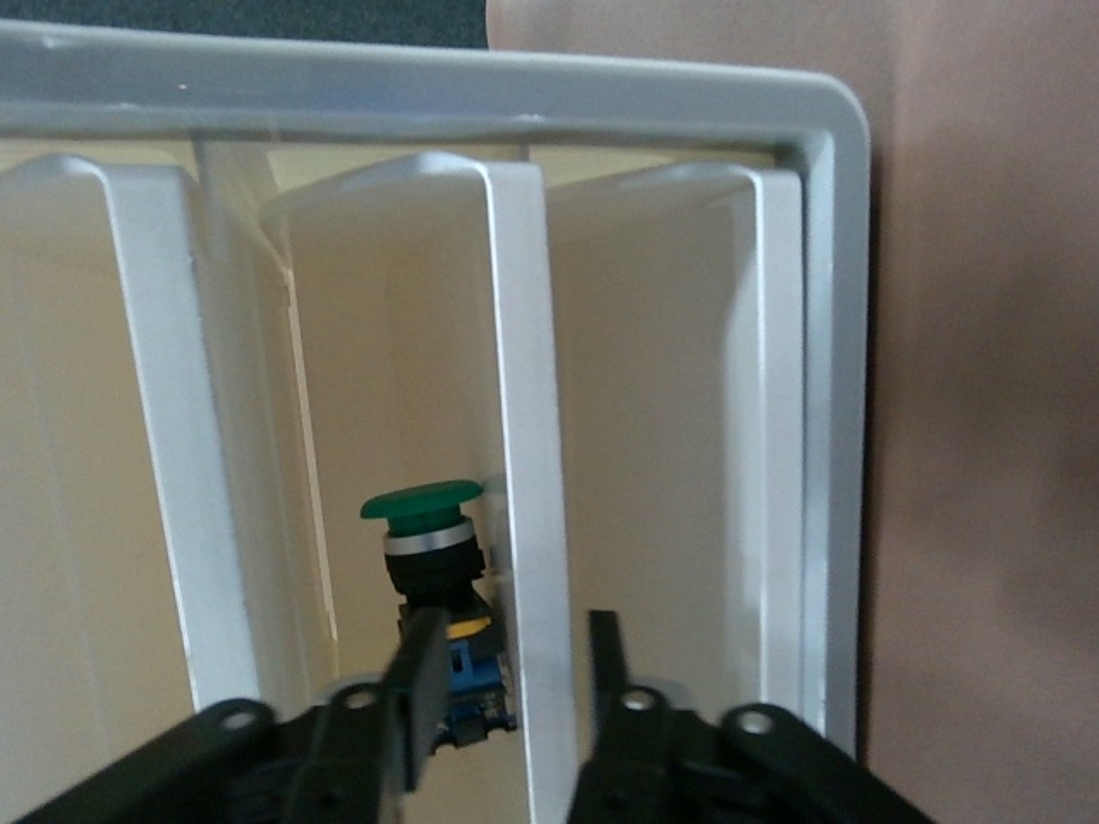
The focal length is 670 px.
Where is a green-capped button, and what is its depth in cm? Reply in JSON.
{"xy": [423, 514], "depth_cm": 21.1}
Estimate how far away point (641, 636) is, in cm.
28.7
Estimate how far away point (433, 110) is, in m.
0.12
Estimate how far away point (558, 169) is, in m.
0.16
